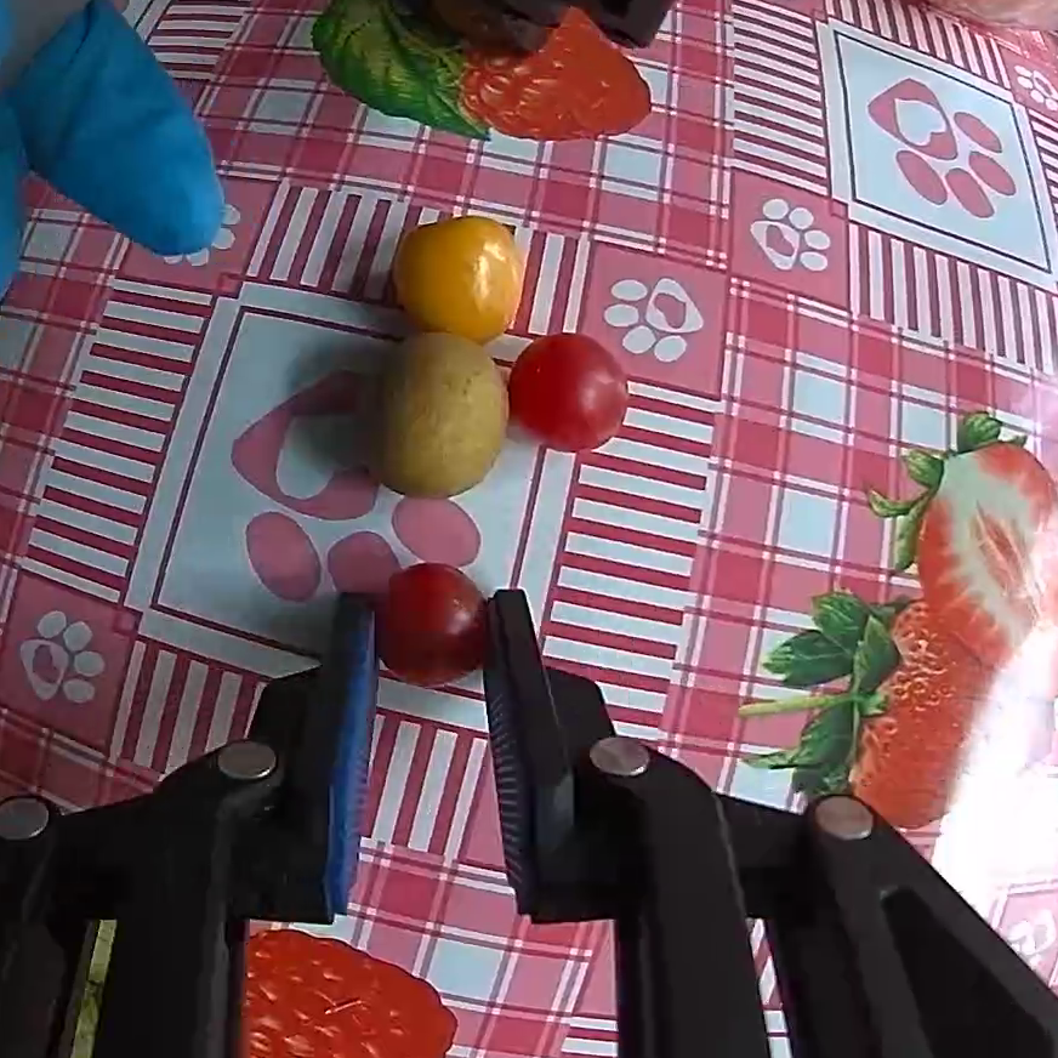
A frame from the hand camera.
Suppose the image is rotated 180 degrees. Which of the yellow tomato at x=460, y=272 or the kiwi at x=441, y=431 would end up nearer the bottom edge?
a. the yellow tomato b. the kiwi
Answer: a
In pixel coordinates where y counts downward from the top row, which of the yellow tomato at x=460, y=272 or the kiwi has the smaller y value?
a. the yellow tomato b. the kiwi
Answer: a
